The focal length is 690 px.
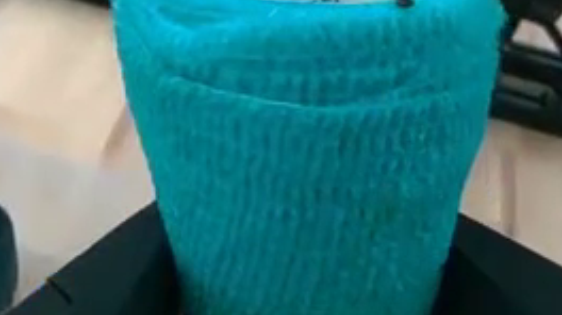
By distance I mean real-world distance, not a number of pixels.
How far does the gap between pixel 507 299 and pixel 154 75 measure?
44mm

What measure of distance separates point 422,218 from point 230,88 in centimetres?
2.6

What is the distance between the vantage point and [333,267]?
76mm

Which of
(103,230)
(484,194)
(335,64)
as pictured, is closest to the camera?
(335,64)

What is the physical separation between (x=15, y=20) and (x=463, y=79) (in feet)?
1.561

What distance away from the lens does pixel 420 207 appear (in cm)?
7.5

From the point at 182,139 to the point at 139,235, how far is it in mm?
22

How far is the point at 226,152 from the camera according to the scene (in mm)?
68

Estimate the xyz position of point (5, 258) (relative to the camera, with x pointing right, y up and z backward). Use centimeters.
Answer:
(-13.3, -4.9, -32.8)

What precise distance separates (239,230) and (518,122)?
1.580 feet

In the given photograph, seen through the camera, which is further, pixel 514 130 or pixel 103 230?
pixel 514 130

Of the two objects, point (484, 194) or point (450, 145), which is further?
point (484, 194)

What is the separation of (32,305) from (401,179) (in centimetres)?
3.9

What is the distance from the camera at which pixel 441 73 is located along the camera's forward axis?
0.221 feet

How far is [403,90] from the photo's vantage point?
2.60 inches

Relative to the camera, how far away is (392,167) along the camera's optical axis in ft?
0.228

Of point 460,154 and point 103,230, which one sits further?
point 103,230

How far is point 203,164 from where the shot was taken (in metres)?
0.071

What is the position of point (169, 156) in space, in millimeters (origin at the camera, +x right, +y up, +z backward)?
(-12, 0, -74)

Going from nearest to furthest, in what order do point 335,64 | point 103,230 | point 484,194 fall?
point 335,64
point 103,230
point 484,194

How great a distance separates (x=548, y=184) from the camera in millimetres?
493

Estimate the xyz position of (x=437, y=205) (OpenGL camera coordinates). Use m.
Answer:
(0.017, -0.005, -0.077)

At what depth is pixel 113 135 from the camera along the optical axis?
44.1 cm
